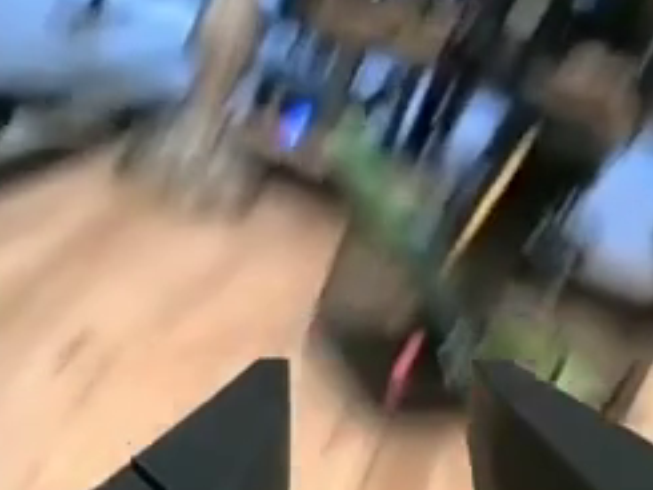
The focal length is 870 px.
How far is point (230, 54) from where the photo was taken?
70.0 centimetres

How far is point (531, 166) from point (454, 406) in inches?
10.67

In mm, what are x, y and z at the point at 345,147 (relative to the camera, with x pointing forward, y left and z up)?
(508, -11, 57)

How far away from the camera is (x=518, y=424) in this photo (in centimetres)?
8.6

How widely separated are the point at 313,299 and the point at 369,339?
0.08 metres

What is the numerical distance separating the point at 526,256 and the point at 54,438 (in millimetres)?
482

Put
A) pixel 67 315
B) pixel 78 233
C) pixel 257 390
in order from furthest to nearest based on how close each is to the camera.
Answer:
pixel 78 233 > pixel 67 315 > pixel 257 390

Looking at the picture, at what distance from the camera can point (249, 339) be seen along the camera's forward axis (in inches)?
21.90

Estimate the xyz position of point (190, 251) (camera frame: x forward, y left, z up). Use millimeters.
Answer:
(643, 102, -5)

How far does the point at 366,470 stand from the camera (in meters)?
0.47

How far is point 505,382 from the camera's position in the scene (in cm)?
9.7

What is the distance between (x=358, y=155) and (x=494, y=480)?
0.42m

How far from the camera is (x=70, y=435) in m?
0.42

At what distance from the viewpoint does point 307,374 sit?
1.775ft

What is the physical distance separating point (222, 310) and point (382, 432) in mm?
143

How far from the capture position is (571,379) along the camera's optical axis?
2.044 ft

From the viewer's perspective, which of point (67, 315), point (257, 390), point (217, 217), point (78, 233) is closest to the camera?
point (257, 390)

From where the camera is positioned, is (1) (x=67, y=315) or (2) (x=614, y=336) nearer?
(1) (x=67, y=315)

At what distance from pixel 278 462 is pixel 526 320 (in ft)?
2.13

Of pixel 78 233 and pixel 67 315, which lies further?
pixel 78 233

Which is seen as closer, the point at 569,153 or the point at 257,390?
the point at 257,390

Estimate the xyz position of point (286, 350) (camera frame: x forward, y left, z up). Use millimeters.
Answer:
(560, 26, -68)

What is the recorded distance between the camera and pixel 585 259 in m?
0.85
